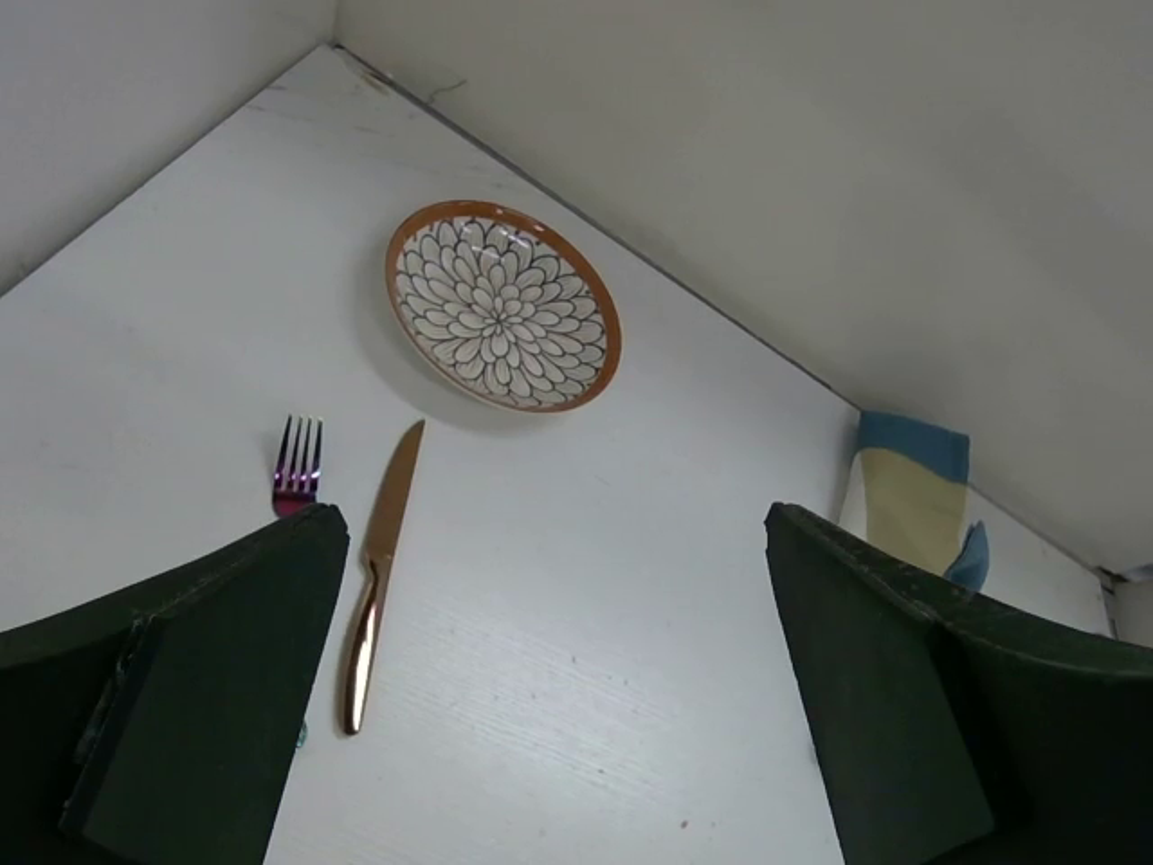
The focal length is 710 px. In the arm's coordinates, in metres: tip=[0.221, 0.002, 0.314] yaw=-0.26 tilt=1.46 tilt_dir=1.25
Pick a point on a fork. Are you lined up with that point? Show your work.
Fork: pixel (298, 464)
Spot straight below the gripper: (304, 739)
Offset right in the picture ~ -0.036 m
Offset up in the picture ~ 0.161 m
Picture right, in the arm's axes = (cos(yaw), sin(yaw)) = (cos(-0.26), sin(-0.26)) = (0.966, -0.257)
Picture up, in the arm's axes = (-sin(yaw), cos(yaw)) = (0.257, 0.966)
Move = offset right * picture right + offset up * picture up = -0.036 * (0.966, -0.257) + 0.161 * (0.257, 0.966) = (0.007, 0.165) m
Target = tip + move = (0.221, 0.002) + (0.007, 0.165) = (0.228, 0.167) m
Length of the move = sqrt(0.007**2 + 0.165**2) = 0.165 m
Lined up (within 0.02 m)? 0.165 >= 0.02, so no
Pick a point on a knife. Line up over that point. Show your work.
Knife: pixel (382, 536)
Spot straight below the gripper: (304, 739)
Offset right in the picture ~ 0.026 m
Offset up in the picture ~ 0.126 m
Picture right, in the arm's axes = (cos(yaw), sin(yaw)) = (cos(-0.26), sin(-0.26)) = (0.966, -0.257)
Picture up, in the arm's axes = (-sin(yaw), cos(yaw)) = (0.257, 0.966)
Move = offset right * picture right + offset up * picture up = 0.026 * (0.966, -0.257) + 0.126 * (0.257, 0.966) = (0.057, 0.115) m
Target = tip + move = (0.221, 0.002) + (0.057, 0.115) = (0.278, 0.117) m
Length of the move = sqrt(0.057**2 + 0.115**2) = 0.128 m
Lined up before the move (within 0.02 m)? 0.128 >= 0.02, so no
